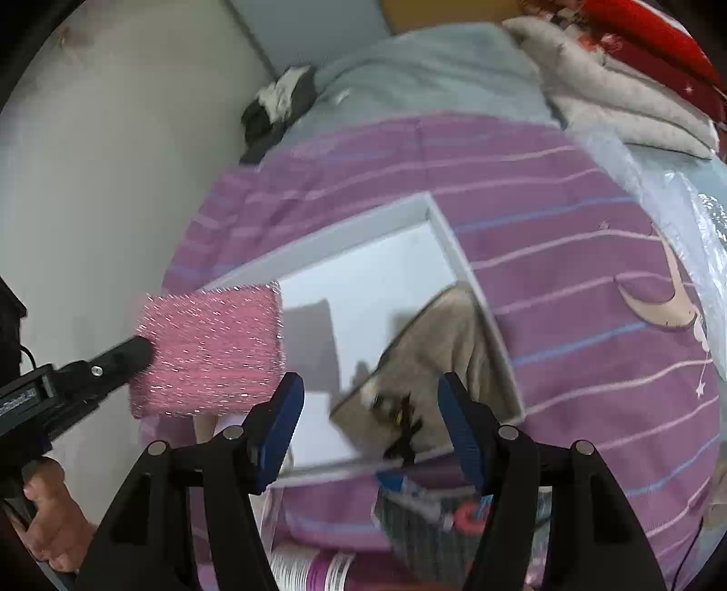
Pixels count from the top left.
real distance the spot at <143, 266> to the spot at <425, 160> (centimeters): 49.6
camera-to-spot at <232, 366> distance (centimeters): 13.8
estimated depth of the spot at <401, 349> (centimeters): 17.1
the spot at <143, 266> farther than the spot at <386, 409> by (centimeters): 22.1
the spot at <442, 473> camera distance (centimeters): 15.4
distance from the spot at <272, 342> to the spot at <401, 349> (centimeters): 7.8
point-to-point distance the spot at <232, 366>–the spot at <442, 473> (centimeters): 14.5
